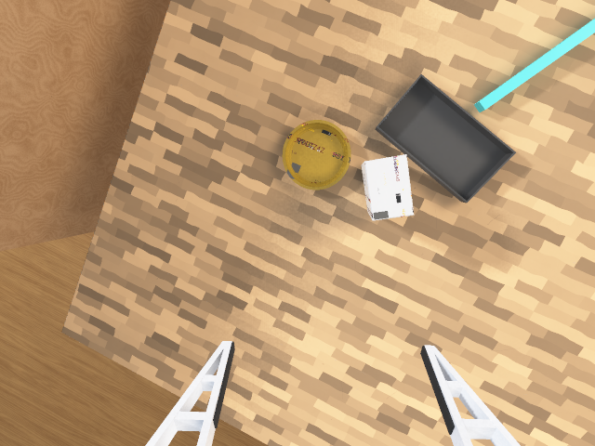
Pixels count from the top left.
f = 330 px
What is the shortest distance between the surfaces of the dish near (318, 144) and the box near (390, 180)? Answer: 1.2cm
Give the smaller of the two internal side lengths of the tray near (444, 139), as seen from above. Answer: 5.9cm
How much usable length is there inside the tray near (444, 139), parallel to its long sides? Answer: 11.2cm
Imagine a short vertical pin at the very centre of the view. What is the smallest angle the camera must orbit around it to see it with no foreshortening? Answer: 78 degrees
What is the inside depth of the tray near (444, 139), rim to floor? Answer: 1.5cm
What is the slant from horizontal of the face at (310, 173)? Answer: 0 degrees
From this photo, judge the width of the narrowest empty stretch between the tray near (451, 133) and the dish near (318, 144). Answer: 2.9cm
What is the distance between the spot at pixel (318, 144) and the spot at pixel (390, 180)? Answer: 10.7cm
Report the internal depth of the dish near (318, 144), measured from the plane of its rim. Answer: 1.1cm
